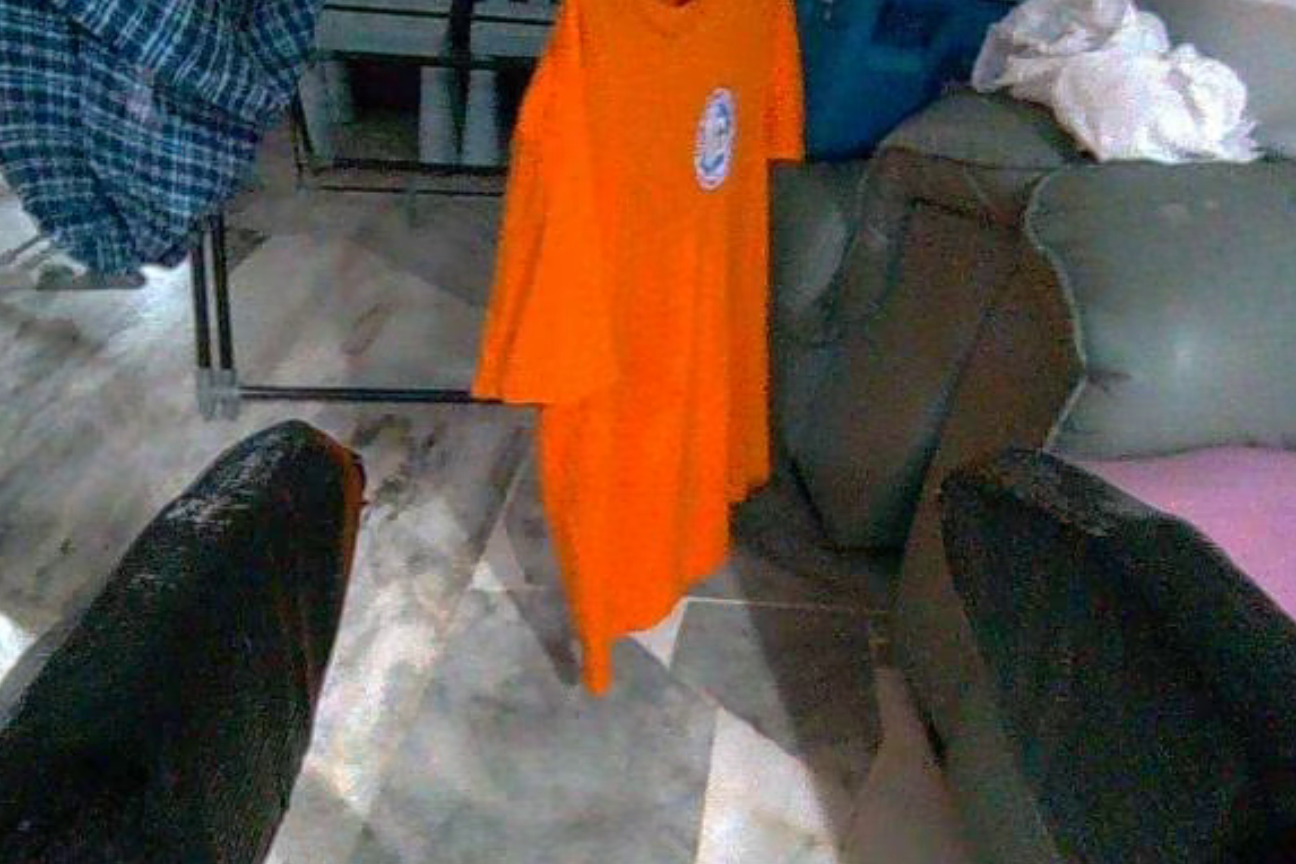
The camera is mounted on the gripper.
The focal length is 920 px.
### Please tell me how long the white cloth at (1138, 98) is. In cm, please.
21.8 centimetres

